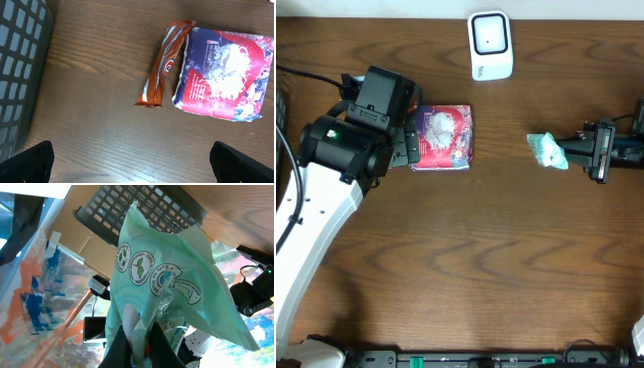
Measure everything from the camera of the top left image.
The orange-brown snack bar near (x=165, y=64) — left of the gripper or not? Reply YES or NO.
Answer: NO
depth of the orange-brown snack bar near (x=165, y=64)
Answer: It's roughly 29.1 cm from the lens.
